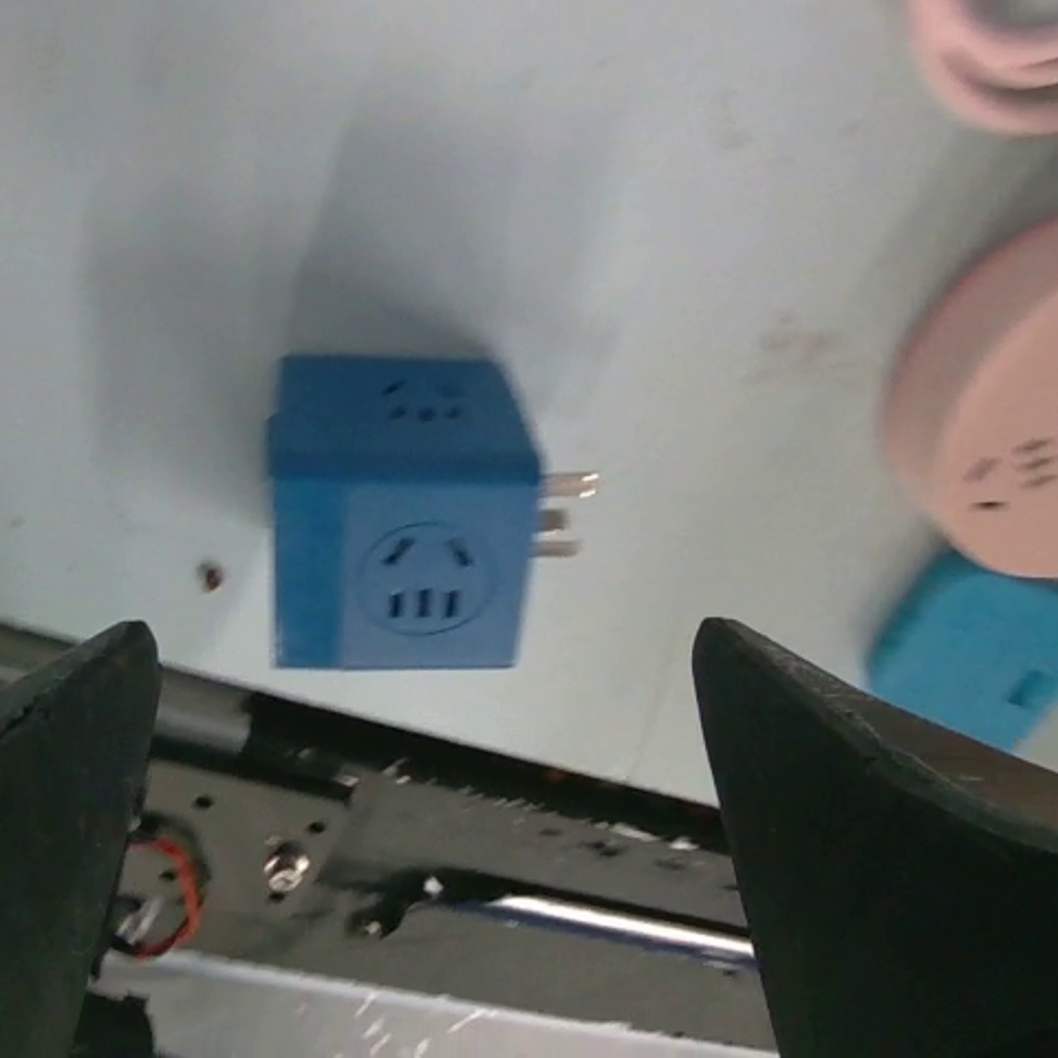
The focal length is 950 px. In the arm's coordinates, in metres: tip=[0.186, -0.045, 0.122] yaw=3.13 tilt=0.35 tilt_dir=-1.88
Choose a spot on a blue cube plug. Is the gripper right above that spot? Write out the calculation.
Blue cube plug: pixel (986, 644)
Where the gripper would land: (394, 463)
Offset right in the picture ≈ 0.187 m
Offset up in the picture ≈ -0.091 m
Picture right, in the arm's axes = (cos(yaw), sin(yaw)) = (cos(3.13), sin(3.13)) = (-1.000, 0.012)
Picture up, in the arm's axes = (-sin(yaw), cos(yaw)) = (-0.012, -1.000)
Move = offset right × picture right + offset up × picture up = 0.187 × (-1.000, 0.012) + (-0.091) × (-0.012, -1.000) = (-0.186, 0.093) m
New position = tip + move = (0.186, -0.045) + (-0.186, 0.093) = (0.000, 0.048) m
Distance to move = √((-0.186)² + 0.093²) = 0.208 m
Lined up (within 0.02 m)? 0.208 ≥ 0.02, so no
